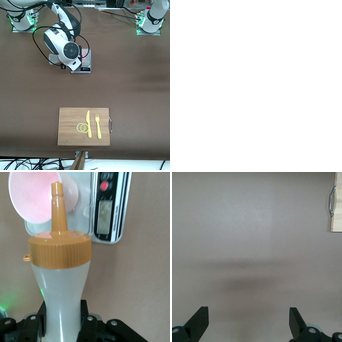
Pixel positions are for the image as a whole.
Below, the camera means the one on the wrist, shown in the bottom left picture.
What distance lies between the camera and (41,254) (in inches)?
3.20

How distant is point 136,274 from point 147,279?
0.073 ft

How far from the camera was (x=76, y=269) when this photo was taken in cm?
8.7

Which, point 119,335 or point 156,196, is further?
point 156,196

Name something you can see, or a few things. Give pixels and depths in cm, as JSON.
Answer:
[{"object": "orange-yellow cap", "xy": [60, 249], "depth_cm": 7.9}, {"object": "sauce bottle", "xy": [60, 285], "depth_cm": 8.9}, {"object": "pink cup", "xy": [31, 198], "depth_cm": 17.5}]

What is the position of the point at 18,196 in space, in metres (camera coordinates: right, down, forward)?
(-0.087, -0.079, 0.172)

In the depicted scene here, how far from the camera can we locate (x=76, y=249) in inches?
3.24

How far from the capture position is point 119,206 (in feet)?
0.75

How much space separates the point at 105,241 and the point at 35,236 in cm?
18.3

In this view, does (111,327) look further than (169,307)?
No

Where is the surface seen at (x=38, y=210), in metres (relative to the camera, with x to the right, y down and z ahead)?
(-0.061, -0.061, 0.176)

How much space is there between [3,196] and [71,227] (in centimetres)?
20.8

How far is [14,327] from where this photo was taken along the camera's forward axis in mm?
105

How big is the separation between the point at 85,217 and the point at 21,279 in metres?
0.28

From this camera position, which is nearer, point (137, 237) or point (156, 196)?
point (156, 196)

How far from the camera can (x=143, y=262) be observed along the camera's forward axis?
26.8cm

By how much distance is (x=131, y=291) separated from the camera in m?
0.30

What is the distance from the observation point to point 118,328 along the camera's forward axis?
104mm
